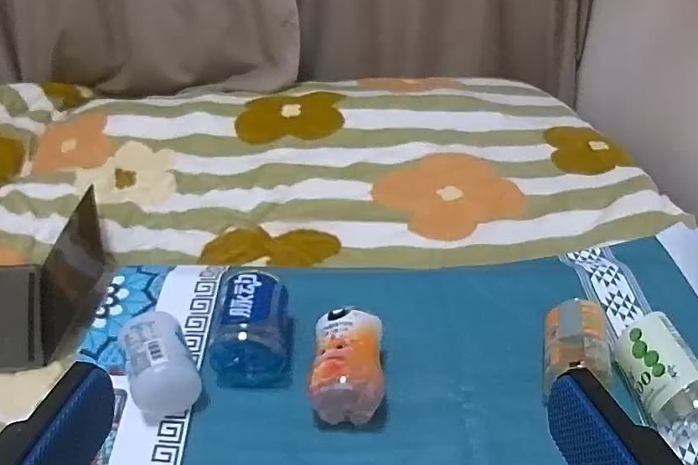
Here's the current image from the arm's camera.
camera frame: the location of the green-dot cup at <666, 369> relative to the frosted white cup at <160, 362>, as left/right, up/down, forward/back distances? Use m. right: 0.405; down: 0.011; back: 0.028
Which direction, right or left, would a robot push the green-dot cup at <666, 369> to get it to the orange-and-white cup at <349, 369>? left
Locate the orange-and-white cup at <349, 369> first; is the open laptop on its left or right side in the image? left
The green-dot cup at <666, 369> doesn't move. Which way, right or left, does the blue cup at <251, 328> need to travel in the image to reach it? right
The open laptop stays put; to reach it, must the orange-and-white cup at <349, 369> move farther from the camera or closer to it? farther
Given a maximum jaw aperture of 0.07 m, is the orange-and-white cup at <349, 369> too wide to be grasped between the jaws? No.
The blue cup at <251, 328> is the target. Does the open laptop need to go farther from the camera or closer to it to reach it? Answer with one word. closer
